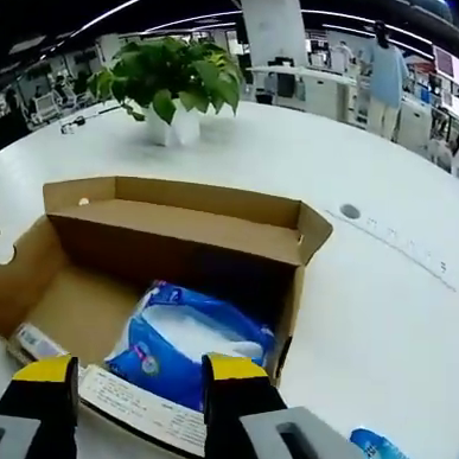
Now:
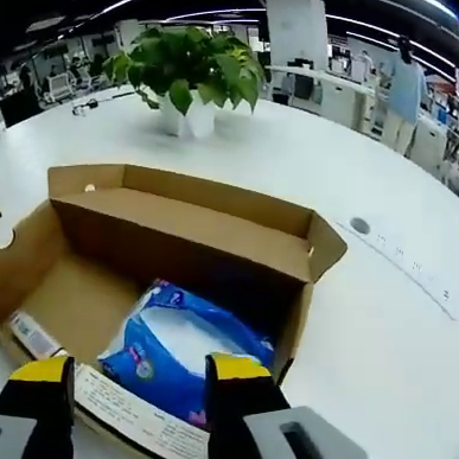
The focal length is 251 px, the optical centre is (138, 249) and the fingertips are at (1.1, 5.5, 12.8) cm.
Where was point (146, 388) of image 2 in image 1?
[153, 382]
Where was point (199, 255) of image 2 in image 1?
[194, 253]
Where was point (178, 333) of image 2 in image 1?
[180, 328]
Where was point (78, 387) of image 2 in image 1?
[86, 386]
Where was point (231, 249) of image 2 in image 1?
[223, 244]
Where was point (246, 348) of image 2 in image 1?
[246, 335]
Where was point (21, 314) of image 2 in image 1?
[27, 326]
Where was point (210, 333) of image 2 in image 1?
[210, 326]
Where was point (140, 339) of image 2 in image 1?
[144, 337]
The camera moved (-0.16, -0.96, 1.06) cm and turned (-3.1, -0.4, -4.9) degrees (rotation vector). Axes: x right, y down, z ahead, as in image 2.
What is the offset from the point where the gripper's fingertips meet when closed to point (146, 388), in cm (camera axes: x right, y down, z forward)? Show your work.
Same point in image 1: (153, 382)
Lens distortion: too large to triangulate
Estimated depth: about 15.8 cm
Right of the camera: about 0.6 cm
Down from the camera: about 9.9 cm
Offset = (right, down, depth) - fingertips = (0.6, 9.9, 15.8) - (1.1, 5.5, 12.8) = (-0.5, 4.4, 3.0) cm
Is that point where the fingertips would close? no
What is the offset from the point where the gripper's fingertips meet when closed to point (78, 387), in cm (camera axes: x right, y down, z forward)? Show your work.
Same point in image 1: (86, 386)
Lens distortion: too large to triangulate
Estimated depth: about 15.2 cm
Right of the camera: about -4.1 cm
Down from the camera: about 9.6 cm
Offset = (right, down, depth) - fingertips = (-4.1, 9.6, 15.2) - (1.1, 5.5, 12.8) = (-5.2, 4.1, 2.4) cm
Is that point where the fingertips would close? no
